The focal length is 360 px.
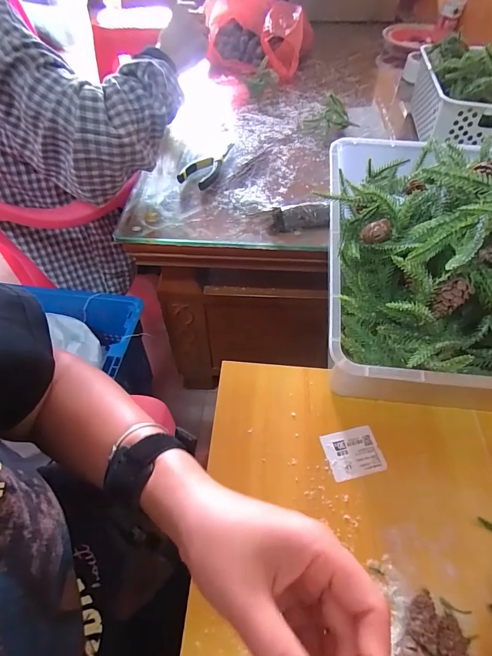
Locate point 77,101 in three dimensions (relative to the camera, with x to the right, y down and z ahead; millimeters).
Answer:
(-230, -308, 483)

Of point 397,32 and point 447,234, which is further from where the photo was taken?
point 397,32

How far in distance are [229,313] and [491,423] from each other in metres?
0.470

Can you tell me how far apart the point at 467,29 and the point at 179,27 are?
3.155 ft

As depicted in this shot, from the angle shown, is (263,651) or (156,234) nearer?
(263,651)

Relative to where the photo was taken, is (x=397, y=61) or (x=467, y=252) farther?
(x=397, y=61)

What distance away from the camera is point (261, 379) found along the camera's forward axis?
1.399 ft

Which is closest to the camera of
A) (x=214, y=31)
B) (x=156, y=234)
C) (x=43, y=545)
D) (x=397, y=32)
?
(x=43, y=545)

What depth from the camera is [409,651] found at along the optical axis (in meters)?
0.269

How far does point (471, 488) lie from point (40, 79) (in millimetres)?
729

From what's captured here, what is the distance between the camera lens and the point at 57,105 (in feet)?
1.607

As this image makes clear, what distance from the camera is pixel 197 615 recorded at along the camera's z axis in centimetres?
29.4

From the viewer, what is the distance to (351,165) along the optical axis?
0.444 meters

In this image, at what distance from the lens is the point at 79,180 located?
545 mm

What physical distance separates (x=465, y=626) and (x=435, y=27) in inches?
62.31

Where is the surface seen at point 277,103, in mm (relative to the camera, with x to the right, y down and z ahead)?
(78, -551, 870)

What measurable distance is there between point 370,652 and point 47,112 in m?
0.655

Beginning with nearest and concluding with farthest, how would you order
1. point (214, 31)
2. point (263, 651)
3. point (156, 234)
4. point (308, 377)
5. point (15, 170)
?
point (263, 651) → point (308, 377) → point (156, 234) → point (15, 170) → point (214, 31)

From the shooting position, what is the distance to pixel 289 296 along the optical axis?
0.670 metres

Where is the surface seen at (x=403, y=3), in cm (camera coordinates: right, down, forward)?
(73.0, -150.8, 165.0)

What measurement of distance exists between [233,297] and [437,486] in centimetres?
44.4

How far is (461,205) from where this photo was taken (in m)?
0.302

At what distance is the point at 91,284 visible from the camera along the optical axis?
2.736ft
